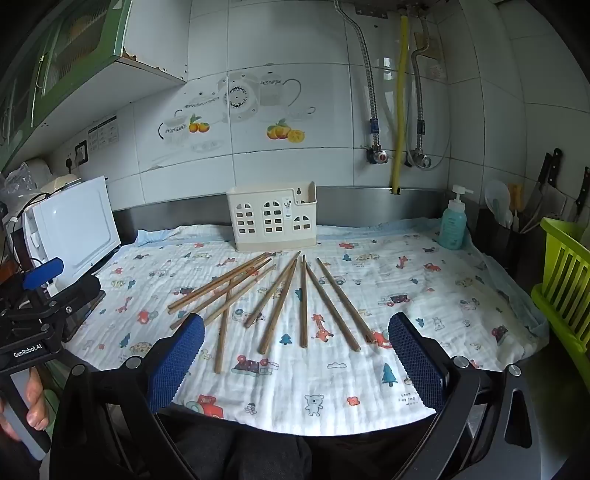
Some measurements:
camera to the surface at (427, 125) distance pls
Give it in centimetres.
Looks like 50.8 cm.
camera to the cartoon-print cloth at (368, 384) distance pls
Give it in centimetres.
Looks like 21.2 cm.
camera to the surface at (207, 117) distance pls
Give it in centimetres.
Looks like 51.7 cm.
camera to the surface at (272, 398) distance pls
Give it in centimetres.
Looks like 20.6 cm.
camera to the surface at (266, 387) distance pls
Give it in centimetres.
Looks like 21.8 cm.
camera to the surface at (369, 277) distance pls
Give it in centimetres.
Looks like 40.1 cm.
